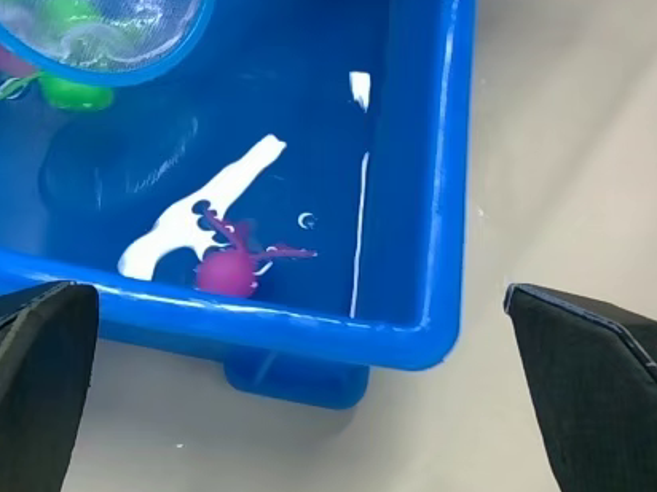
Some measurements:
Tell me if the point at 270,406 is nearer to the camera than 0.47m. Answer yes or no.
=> Yes
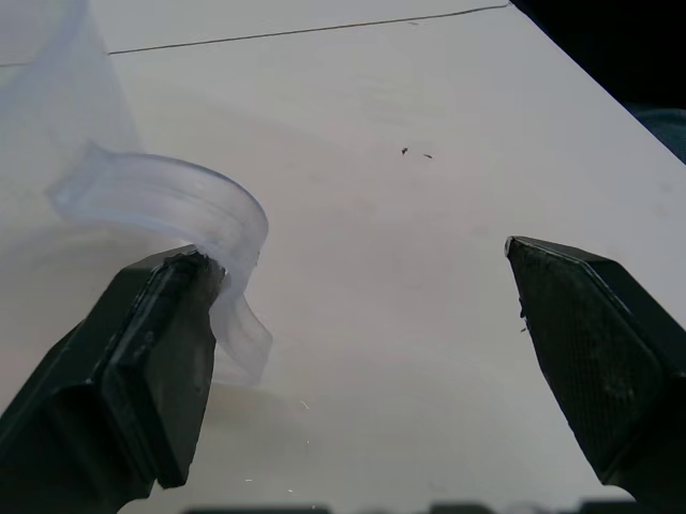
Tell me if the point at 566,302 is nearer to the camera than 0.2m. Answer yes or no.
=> Yes
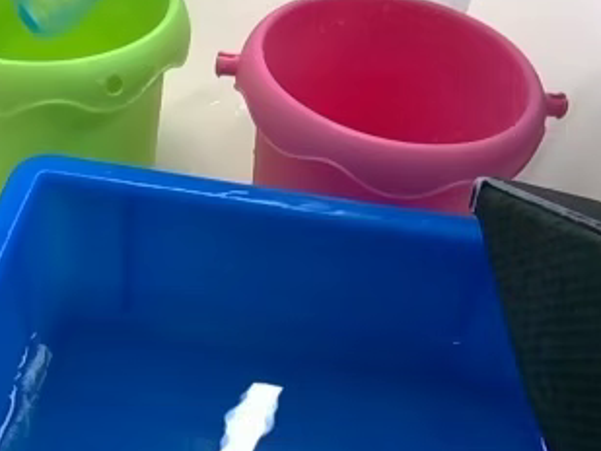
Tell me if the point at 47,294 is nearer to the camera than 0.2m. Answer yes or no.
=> No
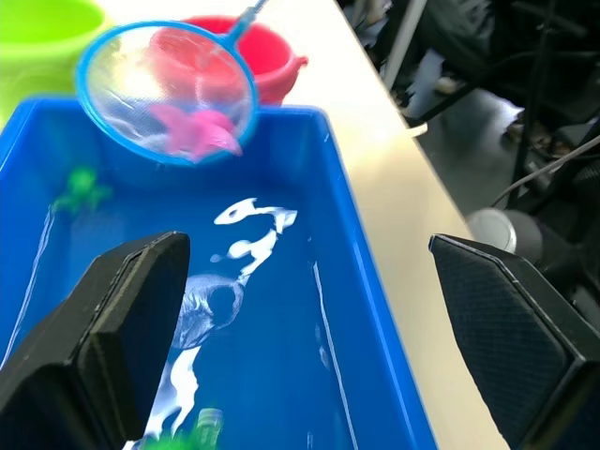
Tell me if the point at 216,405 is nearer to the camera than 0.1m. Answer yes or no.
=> No
